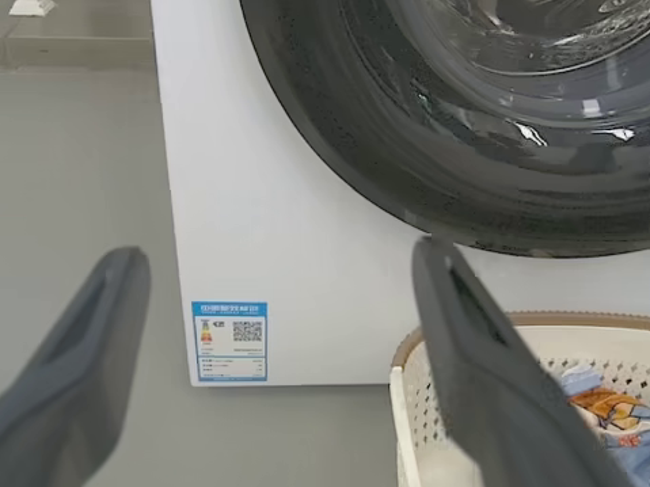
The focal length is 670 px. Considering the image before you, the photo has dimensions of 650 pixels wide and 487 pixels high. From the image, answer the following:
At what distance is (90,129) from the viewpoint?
1.02 meters

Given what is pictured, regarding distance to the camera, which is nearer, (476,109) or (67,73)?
(476,109)

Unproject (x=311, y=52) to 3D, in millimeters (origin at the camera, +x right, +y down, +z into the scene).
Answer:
(-9, -116, 401)

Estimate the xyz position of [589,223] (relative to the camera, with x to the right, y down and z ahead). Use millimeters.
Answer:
(190, -15, 494)

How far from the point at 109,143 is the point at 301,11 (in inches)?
26.64

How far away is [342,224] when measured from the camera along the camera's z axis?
1.714ft

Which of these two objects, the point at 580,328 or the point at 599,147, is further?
the point at 580,328

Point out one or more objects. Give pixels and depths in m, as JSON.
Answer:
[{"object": "door", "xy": [315, 10], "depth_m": 0.387}]

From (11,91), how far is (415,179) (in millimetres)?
894

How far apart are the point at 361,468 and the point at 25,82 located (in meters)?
0.89

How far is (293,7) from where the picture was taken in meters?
0.38

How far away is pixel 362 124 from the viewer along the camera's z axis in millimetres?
435

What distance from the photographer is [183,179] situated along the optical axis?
485 millimetres

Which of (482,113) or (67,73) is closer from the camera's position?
(482,113)

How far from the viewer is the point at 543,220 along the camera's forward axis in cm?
49.1

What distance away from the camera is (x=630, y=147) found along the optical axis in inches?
18.39

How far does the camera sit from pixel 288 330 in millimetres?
595

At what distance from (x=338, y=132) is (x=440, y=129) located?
2.71 inches
